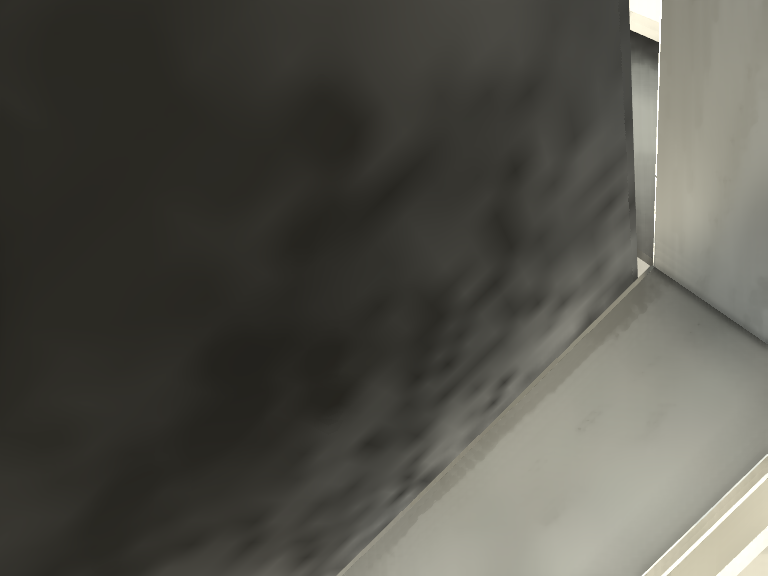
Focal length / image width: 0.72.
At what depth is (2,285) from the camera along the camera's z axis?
0.129m

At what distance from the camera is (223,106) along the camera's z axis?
0.135 meters

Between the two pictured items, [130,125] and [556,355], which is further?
[556,355]

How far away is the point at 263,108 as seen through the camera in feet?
0.464

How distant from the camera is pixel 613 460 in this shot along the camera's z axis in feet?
1.219

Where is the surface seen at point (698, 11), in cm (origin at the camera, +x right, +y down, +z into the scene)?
(11.0, -9.6, 19.5)

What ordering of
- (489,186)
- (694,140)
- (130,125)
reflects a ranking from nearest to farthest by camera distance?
(130,125) → (489,186) → (694,140)

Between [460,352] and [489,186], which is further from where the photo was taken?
[460,352]

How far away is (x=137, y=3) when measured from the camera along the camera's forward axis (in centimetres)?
11.0

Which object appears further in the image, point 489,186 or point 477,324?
point 477,324

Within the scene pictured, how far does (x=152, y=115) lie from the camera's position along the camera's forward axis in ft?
0.412

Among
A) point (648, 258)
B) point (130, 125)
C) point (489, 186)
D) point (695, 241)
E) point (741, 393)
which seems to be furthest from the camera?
point (648, 258)

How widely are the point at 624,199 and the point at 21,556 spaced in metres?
0.325

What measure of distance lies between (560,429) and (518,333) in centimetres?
9.2

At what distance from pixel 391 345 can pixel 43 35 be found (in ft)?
0.606

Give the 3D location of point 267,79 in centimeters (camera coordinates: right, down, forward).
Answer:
(-2.9, -5.1, 13.7)

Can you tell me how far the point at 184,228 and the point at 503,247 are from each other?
0.527ft

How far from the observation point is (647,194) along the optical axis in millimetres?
430

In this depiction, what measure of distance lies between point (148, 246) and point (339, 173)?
0.059 meters

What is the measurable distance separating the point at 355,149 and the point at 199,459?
138 millimetres

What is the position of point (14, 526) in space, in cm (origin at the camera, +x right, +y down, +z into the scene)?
(-12.0, 7.8, 18.2)

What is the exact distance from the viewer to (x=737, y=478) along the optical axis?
34.1 cm

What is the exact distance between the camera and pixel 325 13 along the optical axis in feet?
0.445
